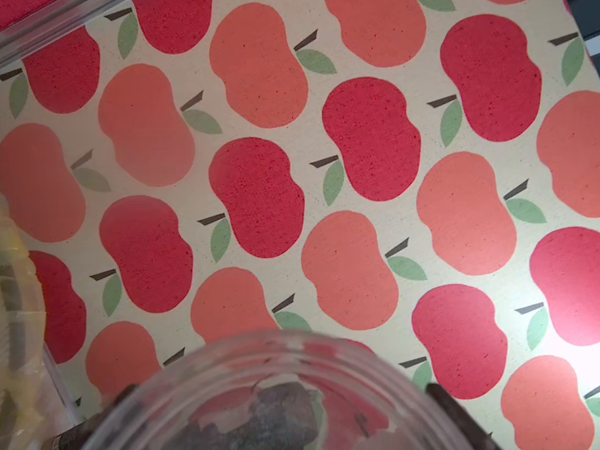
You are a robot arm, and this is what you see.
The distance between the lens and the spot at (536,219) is 0.611 metres.
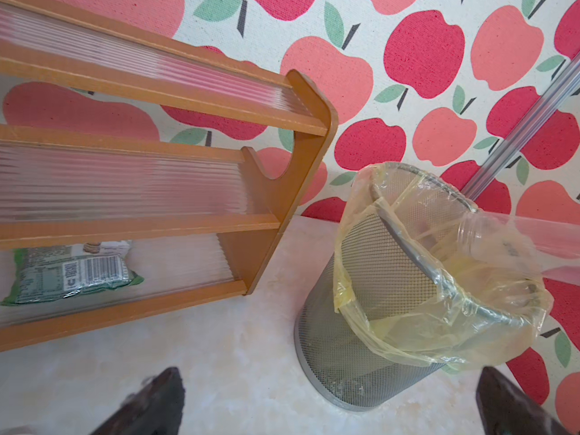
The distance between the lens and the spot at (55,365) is 0.349 metres.
